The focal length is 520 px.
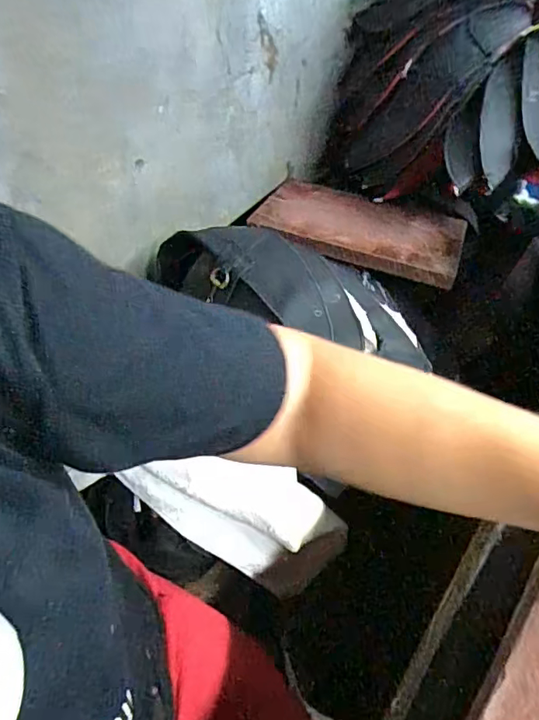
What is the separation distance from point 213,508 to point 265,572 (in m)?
0.117

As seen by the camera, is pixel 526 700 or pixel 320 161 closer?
pixel 526 700

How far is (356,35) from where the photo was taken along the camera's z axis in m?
0.770

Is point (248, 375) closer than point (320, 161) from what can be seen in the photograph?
Yes

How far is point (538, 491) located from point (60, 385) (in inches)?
8.78

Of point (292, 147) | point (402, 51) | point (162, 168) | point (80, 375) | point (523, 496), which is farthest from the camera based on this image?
point (292, 147)

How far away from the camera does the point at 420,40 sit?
0.667m

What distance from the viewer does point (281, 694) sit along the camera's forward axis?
523 millimetres

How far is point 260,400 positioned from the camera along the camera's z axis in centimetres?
28.1

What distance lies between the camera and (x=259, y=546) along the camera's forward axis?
0.541 meters

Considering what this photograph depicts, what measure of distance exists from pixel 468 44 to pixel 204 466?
1.922ft

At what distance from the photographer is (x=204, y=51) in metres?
0.565

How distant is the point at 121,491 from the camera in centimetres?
51.5

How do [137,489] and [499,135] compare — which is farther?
[499,135]

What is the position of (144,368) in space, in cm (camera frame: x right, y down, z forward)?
(-5.8, 0.4, 24.2)

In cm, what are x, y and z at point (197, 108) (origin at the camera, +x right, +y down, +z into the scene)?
(-8.4, -29.3, 61.0)

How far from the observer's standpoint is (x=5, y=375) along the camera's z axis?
0.621 feet

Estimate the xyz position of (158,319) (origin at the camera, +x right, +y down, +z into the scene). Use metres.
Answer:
(-0.052, -0.019, 0.248)

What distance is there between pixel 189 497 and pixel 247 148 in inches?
18.73

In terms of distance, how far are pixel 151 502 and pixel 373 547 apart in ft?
0.796

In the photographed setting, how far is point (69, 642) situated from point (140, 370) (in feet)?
0.459

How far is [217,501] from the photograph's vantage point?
49.8cm

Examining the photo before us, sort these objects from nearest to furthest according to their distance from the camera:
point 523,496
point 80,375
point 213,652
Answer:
1. point 80,375
2. point 523,496
3. point 213,652
